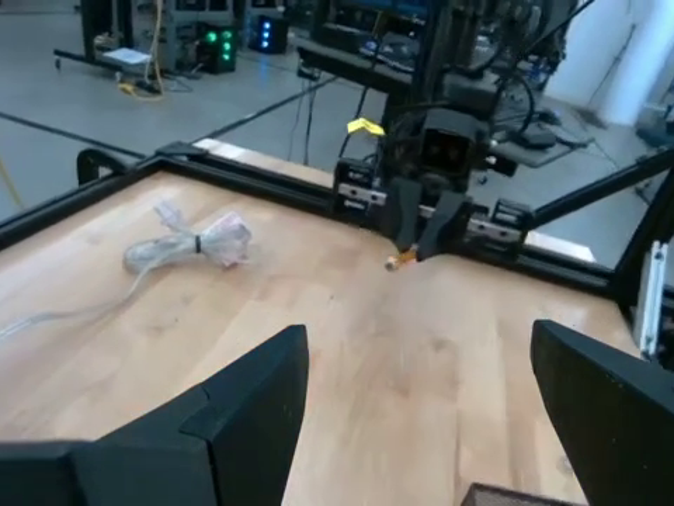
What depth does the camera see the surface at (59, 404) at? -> 35.4 centimeters
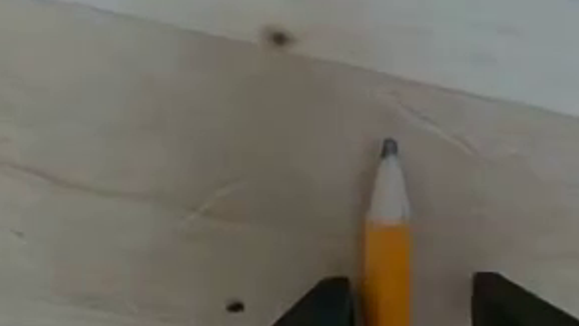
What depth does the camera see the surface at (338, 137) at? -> 9.7 centimeters
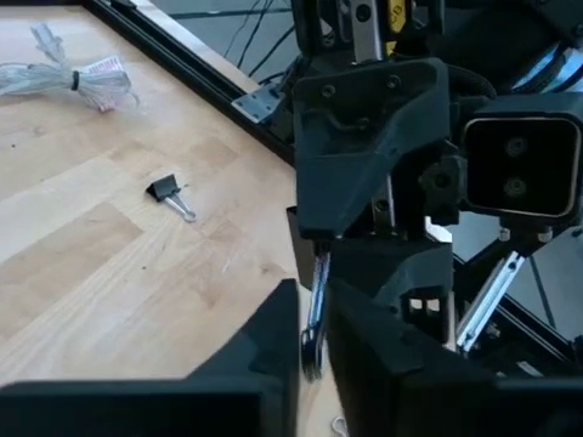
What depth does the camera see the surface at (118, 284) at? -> 30.9 centimeters
